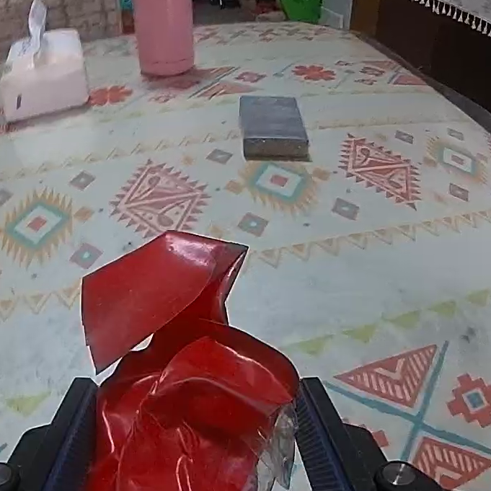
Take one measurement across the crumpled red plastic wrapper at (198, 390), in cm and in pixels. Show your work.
Real size ≈ 5.2 cm
Opposite edges: (98, 389), (296, 391)
Apparent size = sqrt((296 - 98)^2 + (391 - 389)^2) = 198 px
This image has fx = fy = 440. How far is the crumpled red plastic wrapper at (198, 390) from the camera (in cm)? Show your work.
Depth = focal length * real size / apparent size = 440 * 5.2 / 198 = 11.6 cm
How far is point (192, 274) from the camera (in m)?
0.129
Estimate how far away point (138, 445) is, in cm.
10.2
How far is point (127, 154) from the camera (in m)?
0.370
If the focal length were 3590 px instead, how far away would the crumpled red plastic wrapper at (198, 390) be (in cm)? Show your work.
Depth = focal length * real size / apparent size = 3590 * 5.2 / 198 = 94.3 cm
